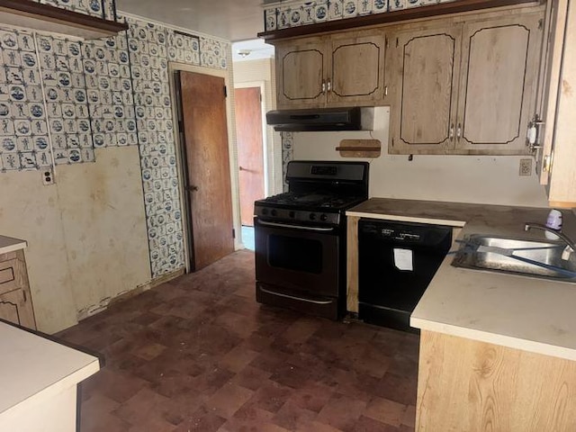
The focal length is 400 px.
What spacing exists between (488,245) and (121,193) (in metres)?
2.84

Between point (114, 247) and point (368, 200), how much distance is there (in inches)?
86.5

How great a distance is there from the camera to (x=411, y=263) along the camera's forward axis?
2713mm

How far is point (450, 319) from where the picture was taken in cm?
124

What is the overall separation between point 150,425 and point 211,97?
3.17 meters

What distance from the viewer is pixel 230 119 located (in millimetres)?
4543

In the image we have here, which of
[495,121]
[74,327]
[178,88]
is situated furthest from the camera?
[178,88]

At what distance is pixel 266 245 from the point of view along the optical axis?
320 cm

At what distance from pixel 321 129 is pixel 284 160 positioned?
2.62 ft

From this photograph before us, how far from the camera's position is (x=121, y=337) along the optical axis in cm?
293

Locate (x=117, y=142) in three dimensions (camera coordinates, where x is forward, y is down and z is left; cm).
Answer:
(335, -62, 143)

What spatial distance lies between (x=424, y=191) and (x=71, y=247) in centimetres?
280

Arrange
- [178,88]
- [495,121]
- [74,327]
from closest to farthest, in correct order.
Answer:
1. [495,121]
2. [74,327]
3. [178,88]

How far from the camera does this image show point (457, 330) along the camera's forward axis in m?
1.20

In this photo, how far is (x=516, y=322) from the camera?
1.21m

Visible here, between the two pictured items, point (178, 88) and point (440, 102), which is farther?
point (178, 88)

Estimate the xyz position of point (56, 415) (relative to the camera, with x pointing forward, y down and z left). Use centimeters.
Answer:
(99, 50, 58)

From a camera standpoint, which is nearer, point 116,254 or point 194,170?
point 116,254

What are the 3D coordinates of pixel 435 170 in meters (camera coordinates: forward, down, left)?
(3.09, -0.35, -1.14)

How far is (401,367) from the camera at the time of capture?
248 cm

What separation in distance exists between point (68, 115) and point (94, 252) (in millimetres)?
1089

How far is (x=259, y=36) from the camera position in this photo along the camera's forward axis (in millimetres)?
3158
